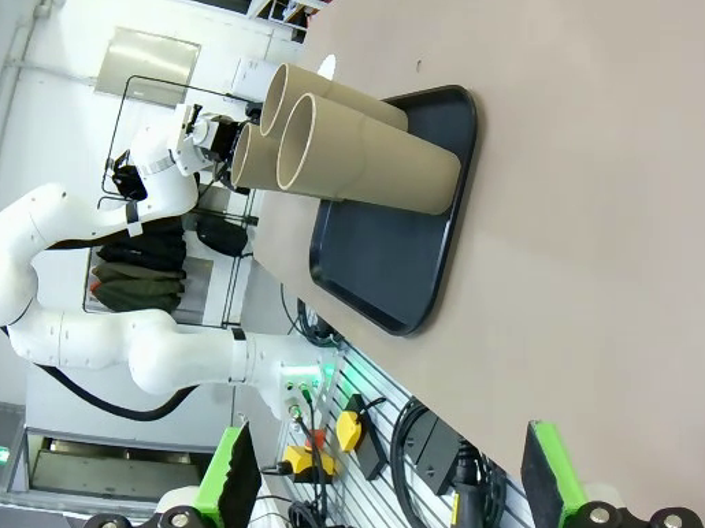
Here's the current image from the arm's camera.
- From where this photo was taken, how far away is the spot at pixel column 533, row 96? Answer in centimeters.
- Close to 39.2cm.
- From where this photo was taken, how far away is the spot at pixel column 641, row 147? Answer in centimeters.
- Close to 28.8cm.
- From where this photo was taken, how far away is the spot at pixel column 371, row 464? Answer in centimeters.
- Close to 77.4cm.
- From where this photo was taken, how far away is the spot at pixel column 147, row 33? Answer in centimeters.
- Close to 373.8cm.
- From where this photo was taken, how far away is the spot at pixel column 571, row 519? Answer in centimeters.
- Close to 9.1cm.
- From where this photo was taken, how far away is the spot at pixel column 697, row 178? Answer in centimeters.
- Close to 24.7cm.
